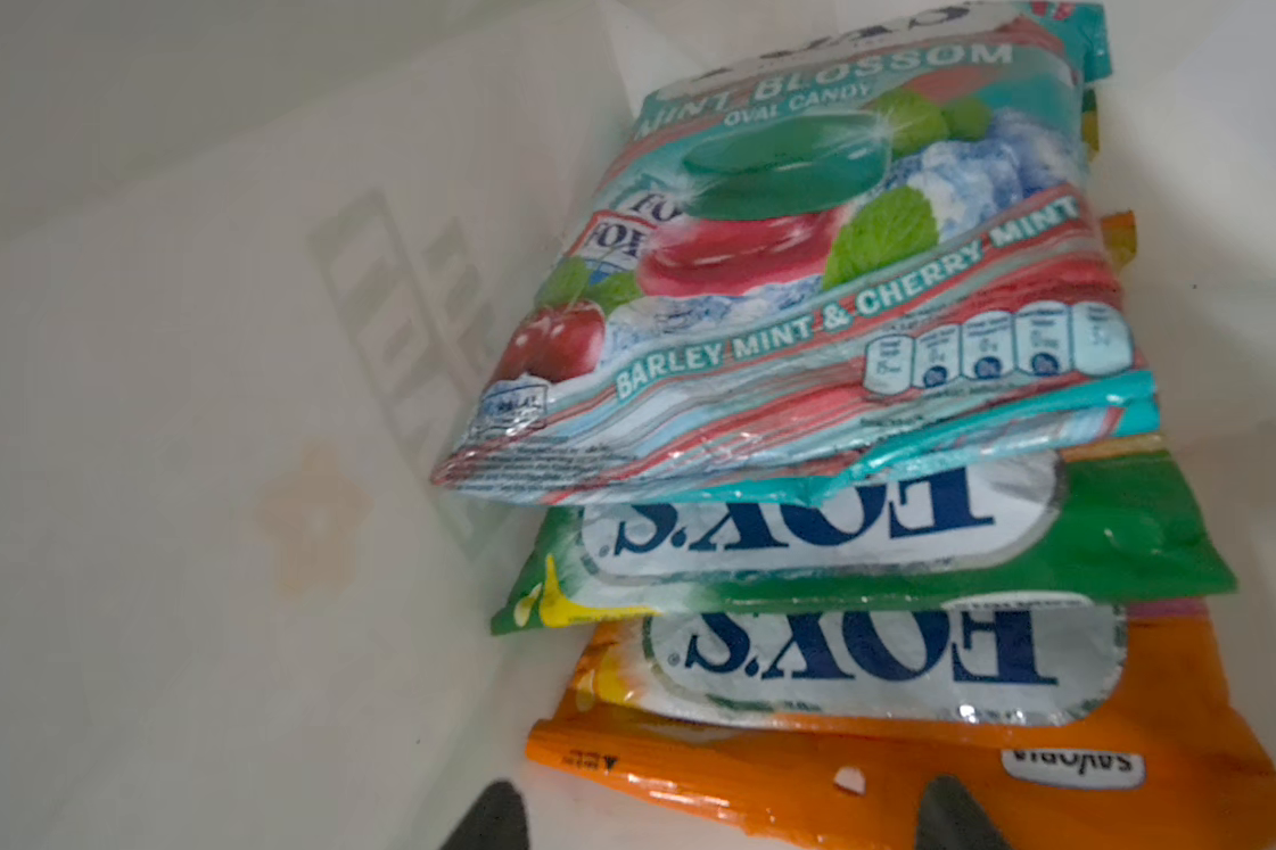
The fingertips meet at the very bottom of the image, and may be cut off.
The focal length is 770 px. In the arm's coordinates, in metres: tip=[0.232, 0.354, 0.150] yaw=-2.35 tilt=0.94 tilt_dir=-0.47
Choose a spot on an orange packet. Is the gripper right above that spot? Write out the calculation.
Orange packet: pixel (1161, 794)
Where the gripper would land: (841, 790)
Error right in the picture ≈ 0.057 m
Error up in the picture ≈ 0.000 m
Picture right, in the arm's axes = (cos(yaw), sin(yaw)) = (cos(-2.35), sin(-2.35)) = (-0.703, -0.711)
Picture up, in the arm's axes = (-sin(yaw), cos(yaw)) = (0.711, -0.703)
Move = error right × picture right + error up × picture up = 0.057 × (-0.703, -0.711) + 0.000 × (0.711, -0.703) = (-0.040, -0.041) m
New position = tip + move = (0.232, 0.354) + (-0.040, -0.041) = (0.192, 0.313) m
Length of the move = √((-0.040)² + (-0.041)²) = 0.057 m
Lined up (within 0.02 m)? 0.057 ≥ 0.02, so no
